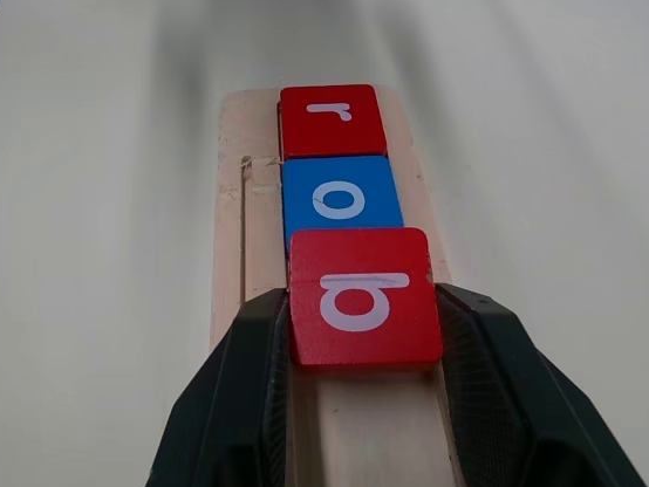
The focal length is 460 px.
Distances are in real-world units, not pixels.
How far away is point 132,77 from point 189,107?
3.1 centimetres

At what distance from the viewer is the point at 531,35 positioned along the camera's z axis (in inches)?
7.63

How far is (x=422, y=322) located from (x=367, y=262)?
0.055 ft

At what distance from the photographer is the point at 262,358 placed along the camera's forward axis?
0.070m

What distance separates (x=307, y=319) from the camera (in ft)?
0.290

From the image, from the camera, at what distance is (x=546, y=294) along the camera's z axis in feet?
0.414

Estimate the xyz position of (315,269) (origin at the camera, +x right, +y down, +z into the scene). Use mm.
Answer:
(-2, 5, 95)

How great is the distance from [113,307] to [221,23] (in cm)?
13.1

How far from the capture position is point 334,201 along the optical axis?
10.9 centimetres

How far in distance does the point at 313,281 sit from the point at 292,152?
0.038 meters

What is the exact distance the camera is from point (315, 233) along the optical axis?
0.100m

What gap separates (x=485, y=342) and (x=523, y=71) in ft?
0.473

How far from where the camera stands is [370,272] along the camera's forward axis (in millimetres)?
94

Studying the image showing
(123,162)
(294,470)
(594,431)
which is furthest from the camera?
(123,162)

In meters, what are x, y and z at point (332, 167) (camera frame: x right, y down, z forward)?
(0.002, -0.018, 0.114)

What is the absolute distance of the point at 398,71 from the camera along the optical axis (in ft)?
0.591

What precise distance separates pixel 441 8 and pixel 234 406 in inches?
7.86

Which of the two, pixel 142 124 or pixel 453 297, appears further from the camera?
pixel 142 124

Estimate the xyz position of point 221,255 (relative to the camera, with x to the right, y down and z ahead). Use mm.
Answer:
(-25, 3, 113)

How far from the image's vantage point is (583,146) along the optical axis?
158 millimetres

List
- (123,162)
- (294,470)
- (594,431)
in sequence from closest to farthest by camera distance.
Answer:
(594,431) < (294,470) < (123,162)

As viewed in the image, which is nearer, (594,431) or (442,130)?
(594,431)

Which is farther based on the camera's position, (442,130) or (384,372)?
(442,130)
